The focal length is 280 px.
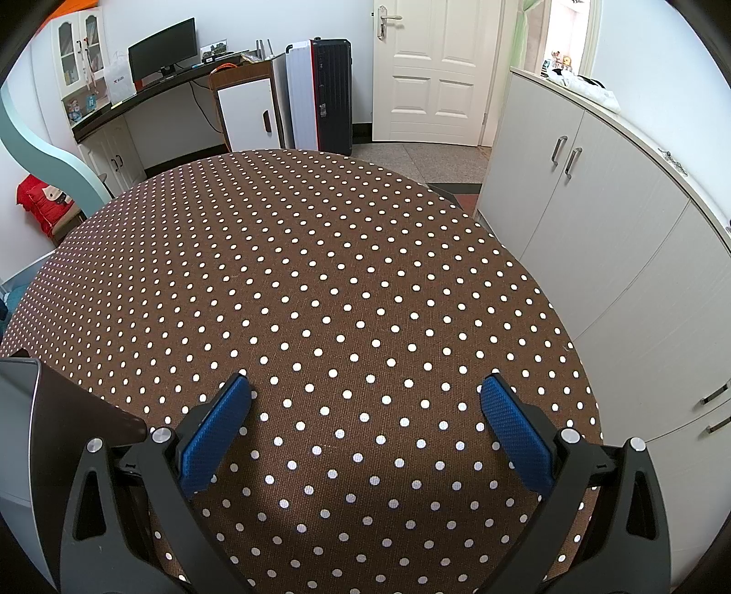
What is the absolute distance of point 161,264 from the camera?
0.533ft

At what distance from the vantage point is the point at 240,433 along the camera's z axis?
103mm

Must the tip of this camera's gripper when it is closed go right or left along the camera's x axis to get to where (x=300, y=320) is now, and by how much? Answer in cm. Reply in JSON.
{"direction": "left", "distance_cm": 3.3}

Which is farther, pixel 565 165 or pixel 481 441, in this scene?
pixel 565 165

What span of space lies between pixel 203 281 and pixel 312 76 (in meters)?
1.464

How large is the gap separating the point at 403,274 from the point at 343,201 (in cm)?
7.8

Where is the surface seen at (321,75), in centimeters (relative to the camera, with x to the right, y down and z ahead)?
(-22.1, -113.0, 109.1)

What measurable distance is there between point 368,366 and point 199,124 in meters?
2.246

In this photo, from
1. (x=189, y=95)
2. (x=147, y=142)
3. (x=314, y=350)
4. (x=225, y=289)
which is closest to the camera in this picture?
(x=314, y=350)

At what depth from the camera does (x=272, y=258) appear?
162mm

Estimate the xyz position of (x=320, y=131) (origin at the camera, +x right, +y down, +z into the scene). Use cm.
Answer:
(-25.0, -92.7, 136.8)

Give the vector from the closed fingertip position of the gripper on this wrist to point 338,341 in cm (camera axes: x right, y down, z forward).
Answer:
(-1.3, -1.6, 0.1)

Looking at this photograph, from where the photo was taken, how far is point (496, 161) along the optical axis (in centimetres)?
95.8

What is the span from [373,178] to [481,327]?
14.4 cm

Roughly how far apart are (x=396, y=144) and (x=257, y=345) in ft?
6.752

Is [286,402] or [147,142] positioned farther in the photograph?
[147,142]

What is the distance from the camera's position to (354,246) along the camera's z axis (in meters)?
0.166

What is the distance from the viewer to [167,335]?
13.0 centimetres

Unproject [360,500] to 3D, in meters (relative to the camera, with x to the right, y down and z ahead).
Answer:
(-0.002, 0.078, 0.089)

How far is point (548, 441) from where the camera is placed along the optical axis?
6.2cm

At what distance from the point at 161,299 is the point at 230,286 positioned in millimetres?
52

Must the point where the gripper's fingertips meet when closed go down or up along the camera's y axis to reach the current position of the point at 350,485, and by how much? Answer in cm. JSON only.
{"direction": "down", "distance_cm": 3.6}

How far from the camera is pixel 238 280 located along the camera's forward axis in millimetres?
152

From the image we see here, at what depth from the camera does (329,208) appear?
18.9 cm

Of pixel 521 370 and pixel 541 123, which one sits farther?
pixel 541 123

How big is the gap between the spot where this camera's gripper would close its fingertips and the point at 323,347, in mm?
25

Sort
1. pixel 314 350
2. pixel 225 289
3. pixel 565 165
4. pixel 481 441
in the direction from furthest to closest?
pixel 565 165 → pixel 225 289 → pixel 314 350 → pixel 481 441
